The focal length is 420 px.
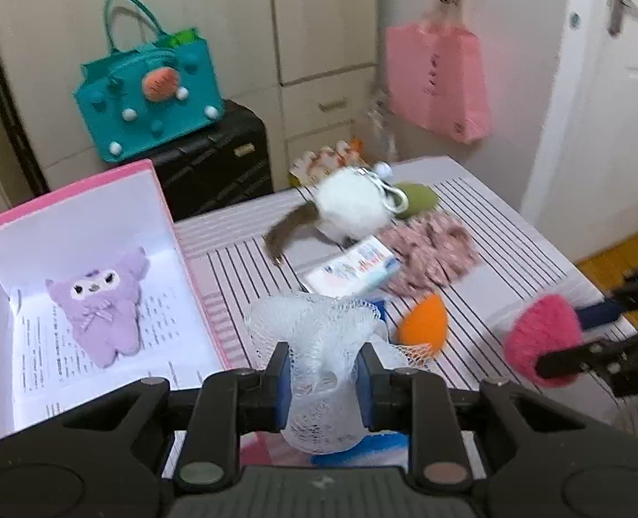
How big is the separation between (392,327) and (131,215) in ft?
0.868

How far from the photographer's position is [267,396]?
106 millimetres

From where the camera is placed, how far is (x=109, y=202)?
35.5 cm

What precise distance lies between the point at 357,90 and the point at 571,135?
698 millimetres

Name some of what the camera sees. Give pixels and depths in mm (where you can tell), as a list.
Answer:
- white mesh bath pouf [317, 334]
- purple plush [101, 301]: 327 mm

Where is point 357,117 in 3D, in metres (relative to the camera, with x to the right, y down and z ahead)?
(0.127, -0.464, 1.316)

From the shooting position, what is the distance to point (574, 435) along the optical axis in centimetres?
6.4

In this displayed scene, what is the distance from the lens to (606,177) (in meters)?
0.983

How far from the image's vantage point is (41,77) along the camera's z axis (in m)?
0.744

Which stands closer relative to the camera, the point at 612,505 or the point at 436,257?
the point at 612,505

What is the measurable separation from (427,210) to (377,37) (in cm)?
98.4

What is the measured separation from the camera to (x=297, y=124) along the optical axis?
1.238 m

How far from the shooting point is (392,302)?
14.58 inches

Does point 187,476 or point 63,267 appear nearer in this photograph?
point 187,476

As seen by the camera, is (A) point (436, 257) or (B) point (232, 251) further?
(B) point (232, 251)

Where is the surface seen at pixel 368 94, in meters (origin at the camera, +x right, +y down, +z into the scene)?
(0.164, -0.543, 1.297)

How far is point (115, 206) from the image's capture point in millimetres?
360

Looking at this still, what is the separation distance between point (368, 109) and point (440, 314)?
1.080m
